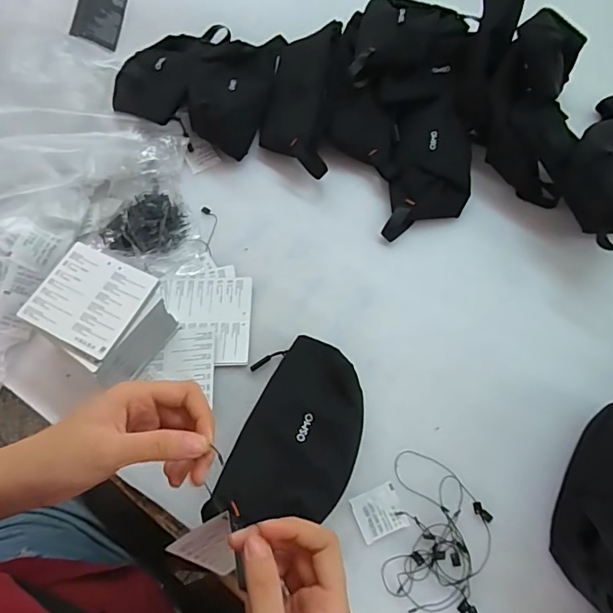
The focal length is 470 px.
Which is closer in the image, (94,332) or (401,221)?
(94,332)

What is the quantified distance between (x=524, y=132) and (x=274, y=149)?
29.7 cm

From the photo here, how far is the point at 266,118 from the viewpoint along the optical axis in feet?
1.971

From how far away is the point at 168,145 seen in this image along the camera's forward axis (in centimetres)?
52.8

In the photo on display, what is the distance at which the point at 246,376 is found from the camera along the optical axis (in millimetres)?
481

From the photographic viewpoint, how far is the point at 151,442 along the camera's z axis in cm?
28.8

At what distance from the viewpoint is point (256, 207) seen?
572mm

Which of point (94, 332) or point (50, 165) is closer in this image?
point (94, 332)

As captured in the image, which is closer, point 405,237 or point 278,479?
point 278,479

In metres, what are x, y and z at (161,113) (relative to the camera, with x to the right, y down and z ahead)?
(-0.178, -0.239, 0.581)

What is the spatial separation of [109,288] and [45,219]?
0.150m

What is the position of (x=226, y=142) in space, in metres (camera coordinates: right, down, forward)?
(-0.101, -0.208, 0.595)

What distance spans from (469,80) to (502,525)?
1.687 feet

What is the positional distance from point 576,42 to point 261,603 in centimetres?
70.2

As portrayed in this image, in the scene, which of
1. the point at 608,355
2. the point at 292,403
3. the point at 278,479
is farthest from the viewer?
the point at 608,355

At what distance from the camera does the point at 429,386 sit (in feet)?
1.578

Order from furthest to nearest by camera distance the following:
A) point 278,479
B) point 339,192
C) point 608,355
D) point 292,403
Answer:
point 339,192 > point 608,355 > point 292,403 > point 278,479

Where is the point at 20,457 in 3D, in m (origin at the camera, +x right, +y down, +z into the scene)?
(-0.174, 0.092, 0.286)

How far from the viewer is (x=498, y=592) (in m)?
0.397

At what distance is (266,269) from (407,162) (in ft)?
0.707

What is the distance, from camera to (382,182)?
1.935 feet

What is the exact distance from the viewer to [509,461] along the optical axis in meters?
0.445

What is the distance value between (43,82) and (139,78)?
11.9 cm
